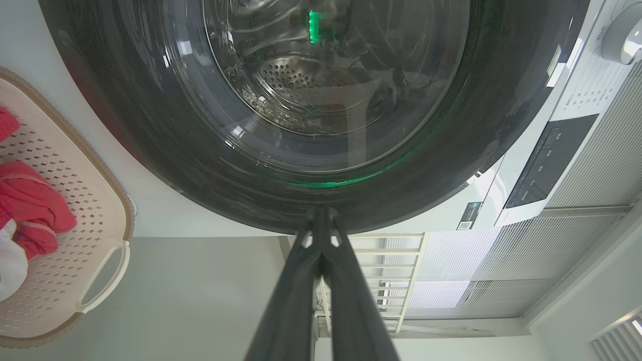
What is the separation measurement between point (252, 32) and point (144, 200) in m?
0.32

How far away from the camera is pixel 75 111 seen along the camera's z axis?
305 millimetres

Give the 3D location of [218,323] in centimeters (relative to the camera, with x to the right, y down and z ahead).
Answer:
(-36.7, 55.2, 88.4)

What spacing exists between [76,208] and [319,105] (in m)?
0.41

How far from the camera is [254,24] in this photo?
28.6 centimetres

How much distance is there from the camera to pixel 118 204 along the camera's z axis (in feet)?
1.23

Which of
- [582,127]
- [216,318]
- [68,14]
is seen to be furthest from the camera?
[216,318]

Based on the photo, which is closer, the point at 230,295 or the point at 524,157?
the point at 524,157

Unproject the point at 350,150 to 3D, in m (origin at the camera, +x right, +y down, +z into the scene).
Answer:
(0.042, -0.030, 0.332)

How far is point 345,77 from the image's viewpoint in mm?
309

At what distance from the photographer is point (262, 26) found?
286 millimetres

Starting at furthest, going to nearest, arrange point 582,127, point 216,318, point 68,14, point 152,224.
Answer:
1. point 216,318
2. point 152,224
3. point 582,127
4. point 68,14

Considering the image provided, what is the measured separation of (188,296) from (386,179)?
0.74 metres

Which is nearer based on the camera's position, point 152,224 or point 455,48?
point 455,48

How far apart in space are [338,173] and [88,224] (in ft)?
1.31

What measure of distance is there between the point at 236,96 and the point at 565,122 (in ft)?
1.37

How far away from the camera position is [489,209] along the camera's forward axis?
37.9cm

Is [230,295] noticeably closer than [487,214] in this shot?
No

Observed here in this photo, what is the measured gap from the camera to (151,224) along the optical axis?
43.9 centimetres

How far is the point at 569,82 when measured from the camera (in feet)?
0.85

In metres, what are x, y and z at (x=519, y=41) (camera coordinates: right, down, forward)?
(0.181, -0.118, 0.214)

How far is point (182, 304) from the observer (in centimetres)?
70.6
